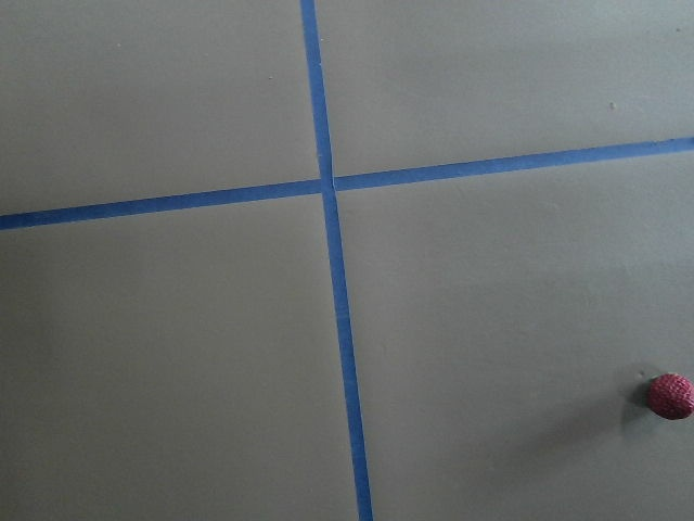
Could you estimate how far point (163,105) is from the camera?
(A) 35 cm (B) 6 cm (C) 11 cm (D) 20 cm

A

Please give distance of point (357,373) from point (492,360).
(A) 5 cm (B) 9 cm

B

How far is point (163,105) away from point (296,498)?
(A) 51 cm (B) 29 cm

B

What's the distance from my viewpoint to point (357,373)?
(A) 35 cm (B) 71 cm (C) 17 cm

A

